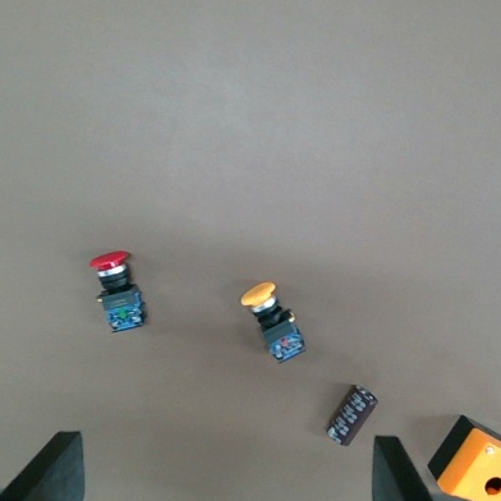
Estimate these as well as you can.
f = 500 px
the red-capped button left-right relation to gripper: Left.
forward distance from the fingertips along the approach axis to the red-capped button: 330 mm.
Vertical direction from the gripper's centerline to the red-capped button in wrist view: Up.
